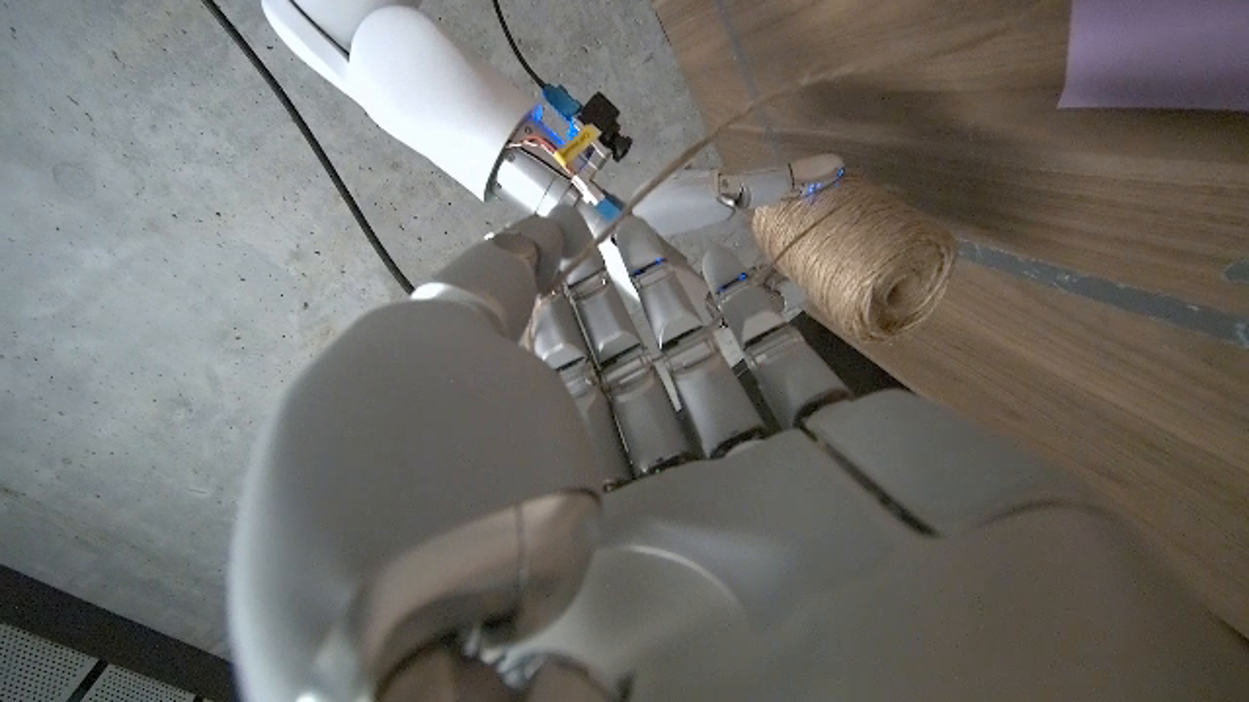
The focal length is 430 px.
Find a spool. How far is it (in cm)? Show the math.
Location: (847, 240)
Edges: (808, 198), (926, 316)
Apparent size = sqrt((926 - 808)**2 + (316 - 198)**2) = 167 px
True size ~ 9.3 cm
Distance from the camera = focal length * true size / apparent size = 430 * 9.3 / 167 = 23.9 cm
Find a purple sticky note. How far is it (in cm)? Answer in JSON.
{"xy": [1128, 55], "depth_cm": 18.8}
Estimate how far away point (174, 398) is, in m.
0.768
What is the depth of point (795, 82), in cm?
40.4
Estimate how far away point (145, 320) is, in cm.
70.7
